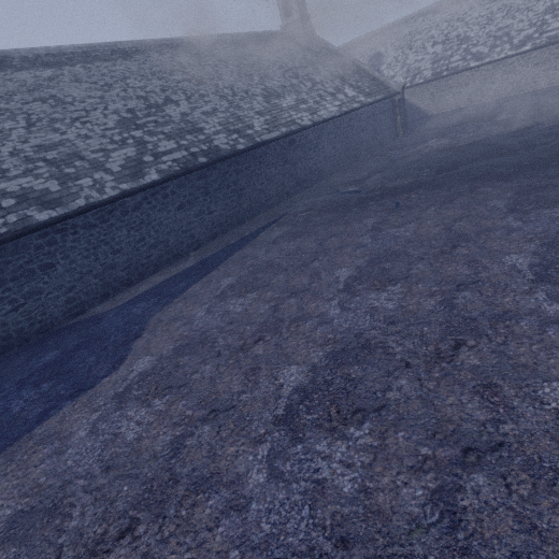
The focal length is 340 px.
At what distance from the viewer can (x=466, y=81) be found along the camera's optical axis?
28.0 m

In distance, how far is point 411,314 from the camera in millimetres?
5838

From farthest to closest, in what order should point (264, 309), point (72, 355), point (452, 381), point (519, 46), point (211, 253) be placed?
point (519, 46) > point (211, 253) > point (72, 355) > point (264, 309) > point (452, 381)

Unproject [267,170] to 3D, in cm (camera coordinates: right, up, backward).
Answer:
(-56, 500, -1552)

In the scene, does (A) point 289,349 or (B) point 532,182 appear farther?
(B) point 532,182

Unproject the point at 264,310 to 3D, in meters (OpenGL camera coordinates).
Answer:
(-0.31, -0.65, -7.46)

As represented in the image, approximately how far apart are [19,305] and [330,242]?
874cm

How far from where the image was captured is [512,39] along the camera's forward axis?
2565 centimetres

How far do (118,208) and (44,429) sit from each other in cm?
709

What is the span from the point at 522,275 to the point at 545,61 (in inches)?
1134

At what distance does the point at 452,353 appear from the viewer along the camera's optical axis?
481 centimetres

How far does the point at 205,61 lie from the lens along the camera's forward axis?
18.0m

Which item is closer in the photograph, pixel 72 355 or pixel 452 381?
pixel 452 381

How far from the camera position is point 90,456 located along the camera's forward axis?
16.7ft

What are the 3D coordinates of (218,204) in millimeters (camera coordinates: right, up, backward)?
(-2451, 3039, -13790)

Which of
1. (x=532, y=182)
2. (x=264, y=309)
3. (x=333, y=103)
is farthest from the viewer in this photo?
(x=333, y=103)

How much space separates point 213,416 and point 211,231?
9.58 meters

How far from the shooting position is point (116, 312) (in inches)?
389

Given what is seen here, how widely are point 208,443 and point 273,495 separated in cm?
126

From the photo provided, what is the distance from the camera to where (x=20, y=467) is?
534 cm

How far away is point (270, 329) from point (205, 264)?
17.6 ft

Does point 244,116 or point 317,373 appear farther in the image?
point 244,116

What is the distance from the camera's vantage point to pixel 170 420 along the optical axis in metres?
5.27
